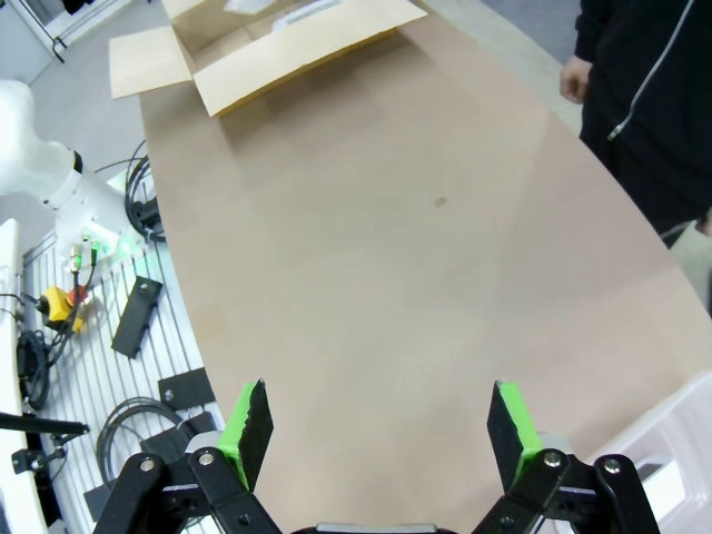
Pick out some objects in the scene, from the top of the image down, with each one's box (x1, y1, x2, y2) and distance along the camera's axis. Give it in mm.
1. open cardboard box: [109, 0, 426, 117]; 493 mm
2. black rectangular plastic part: [111, 276, 162, 358]; 639 mm
3. black rectangular plastic part: [158, 368, 216, 411]; 588 mm
4. black rectangular plastic part: [140, 412, 216, 463]; 550 mm
5. black rectangular plastic part: [83, 485, 111, 522]; 536 mm

